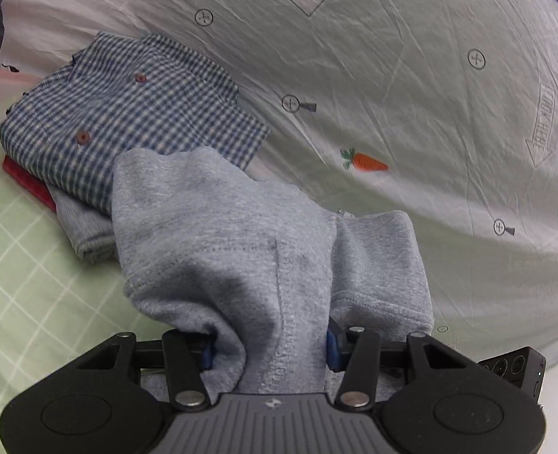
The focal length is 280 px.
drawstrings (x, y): can't see any drawstrings
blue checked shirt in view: yes
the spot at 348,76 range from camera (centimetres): 34.3
